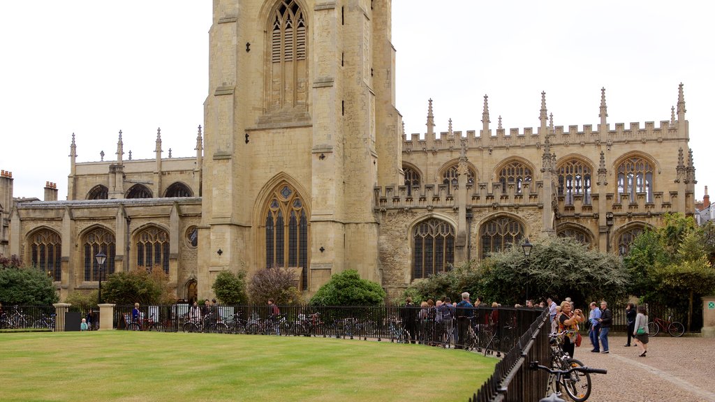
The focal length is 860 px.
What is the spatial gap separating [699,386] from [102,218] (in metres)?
39.2

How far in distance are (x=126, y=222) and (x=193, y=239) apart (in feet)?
12.8

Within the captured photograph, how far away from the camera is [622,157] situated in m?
53.1

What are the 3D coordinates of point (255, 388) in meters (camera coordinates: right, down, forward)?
(-1.58, 2.92, 13.38)

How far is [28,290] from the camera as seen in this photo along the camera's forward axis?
130 ft

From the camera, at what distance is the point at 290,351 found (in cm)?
2039

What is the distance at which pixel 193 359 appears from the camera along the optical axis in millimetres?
18109

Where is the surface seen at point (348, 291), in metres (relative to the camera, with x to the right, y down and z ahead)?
(-0.41, 3.89, 36.91)

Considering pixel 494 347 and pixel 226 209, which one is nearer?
pixel 494 347

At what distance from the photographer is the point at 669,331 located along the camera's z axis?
2936 centimetres

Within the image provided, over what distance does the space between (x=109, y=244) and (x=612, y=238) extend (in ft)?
90.0

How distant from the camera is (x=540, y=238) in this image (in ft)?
125

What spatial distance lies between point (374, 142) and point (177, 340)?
21966 mm

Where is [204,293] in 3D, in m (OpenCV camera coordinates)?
(-7.50, 4.55, 42.22)

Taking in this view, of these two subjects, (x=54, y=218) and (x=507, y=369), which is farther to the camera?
(x=54, y=218)

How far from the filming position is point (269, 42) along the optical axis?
44.7m

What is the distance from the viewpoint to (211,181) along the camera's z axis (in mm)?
43156

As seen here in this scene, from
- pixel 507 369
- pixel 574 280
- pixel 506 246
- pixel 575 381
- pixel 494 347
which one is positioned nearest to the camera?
pixel 507 369

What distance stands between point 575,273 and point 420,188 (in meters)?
12.9

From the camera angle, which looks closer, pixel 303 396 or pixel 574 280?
pixel 303 396

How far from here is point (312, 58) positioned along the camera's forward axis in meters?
43.7

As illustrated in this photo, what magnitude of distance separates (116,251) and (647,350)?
1264 inches

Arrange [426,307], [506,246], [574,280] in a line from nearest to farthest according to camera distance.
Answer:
[426,307], [574,280], [506,246]
